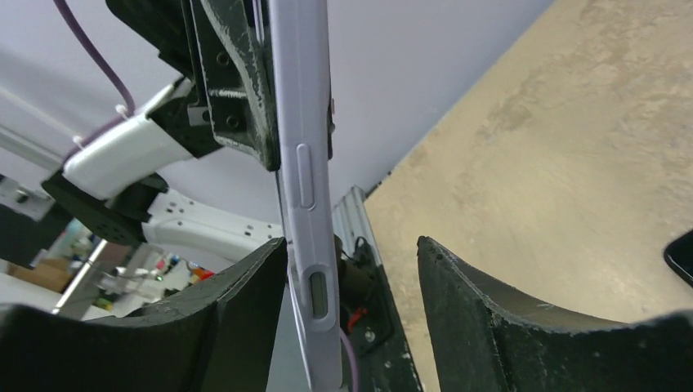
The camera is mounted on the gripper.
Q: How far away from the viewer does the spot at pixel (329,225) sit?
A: ~0.100 m.
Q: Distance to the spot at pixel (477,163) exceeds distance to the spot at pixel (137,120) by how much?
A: ~0.208 m.
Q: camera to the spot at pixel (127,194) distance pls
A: ~0.435 m.
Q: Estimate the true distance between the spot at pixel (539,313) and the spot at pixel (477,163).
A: ~0.486 m.
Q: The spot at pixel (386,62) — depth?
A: ~0.675 m.
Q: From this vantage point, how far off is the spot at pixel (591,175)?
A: ~0.376 m.
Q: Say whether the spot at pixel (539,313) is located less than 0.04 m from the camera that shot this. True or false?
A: False.
